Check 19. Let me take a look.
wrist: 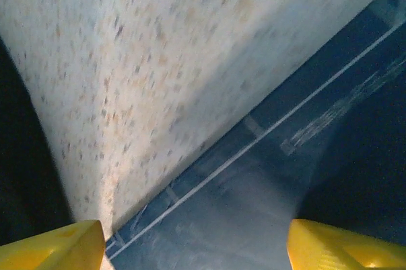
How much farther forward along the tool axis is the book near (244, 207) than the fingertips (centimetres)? approx. 1.6 cm
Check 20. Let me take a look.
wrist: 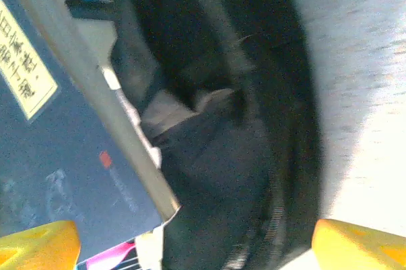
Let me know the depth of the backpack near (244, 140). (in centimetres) approx. 21.4 cm
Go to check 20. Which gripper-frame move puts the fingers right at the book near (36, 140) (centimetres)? left by 8.3 cm, up by 0.9 cm, forward by 5.4 cm
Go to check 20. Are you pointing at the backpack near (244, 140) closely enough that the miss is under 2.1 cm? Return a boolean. false
